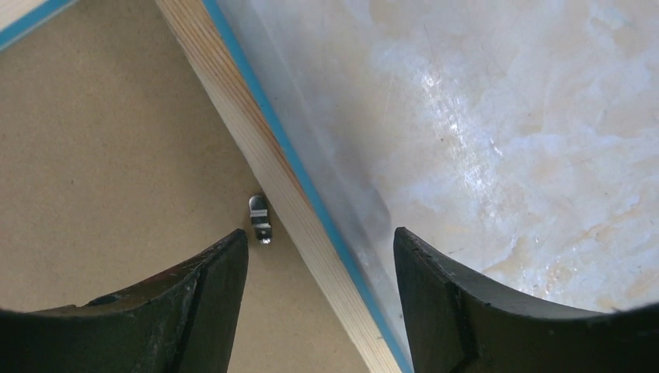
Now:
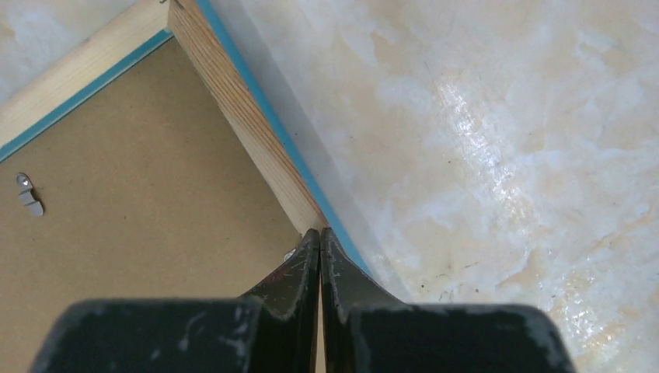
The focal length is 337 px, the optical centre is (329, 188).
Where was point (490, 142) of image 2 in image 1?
[487, 121]
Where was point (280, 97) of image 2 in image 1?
[258, 53]
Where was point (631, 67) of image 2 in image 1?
[641, 48]
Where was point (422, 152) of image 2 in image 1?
[413, 127]
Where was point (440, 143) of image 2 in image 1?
[433, 118]
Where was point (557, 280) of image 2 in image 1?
[540, 269]
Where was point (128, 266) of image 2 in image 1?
[76, 238]
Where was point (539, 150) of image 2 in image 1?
[537, 132]
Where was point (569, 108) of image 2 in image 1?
[572, 89]
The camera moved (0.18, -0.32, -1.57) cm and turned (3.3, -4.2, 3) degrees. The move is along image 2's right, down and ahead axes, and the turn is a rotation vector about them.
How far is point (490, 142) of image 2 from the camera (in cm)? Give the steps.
In image 1: (487, 121)
Lens distortion: small
Corrected for the turn = (487, 121) rotated by (-3.3, 4.2, -3) degrees = (513, 130)
Shift in x = 513 − 490 = 23 px
Pixels from centre = 513 − 329 = 184 px
Depth = (focal length × move right − pixels from centre × move ahead) / shift = (337 × 0.18 − 184 × (-1.57)) / 23 = (60.66 − (-288.88)) / 23 = 349.54 / 23 = 15.2 cm
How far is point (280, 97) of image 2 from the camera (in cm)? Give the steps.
In image 1: (258, 53)
Lens distortion: small
Corrected for the turn = (258, 53) rotated by (-3.3, 4.2, -3) degrees = (278, 80)
Shift in y = 80 − 97 = -17 px
Pixels from centre = 80 − 188 = -108 px
Depth = (focal length × move down − pixels from centre × move ahead) / shift = (337 × (-0.32) − (-108) × (-1.57)) / (-17) = (-107.84 − 169.56) / (-17) = -277.4 / (-17) = 16.3 cm
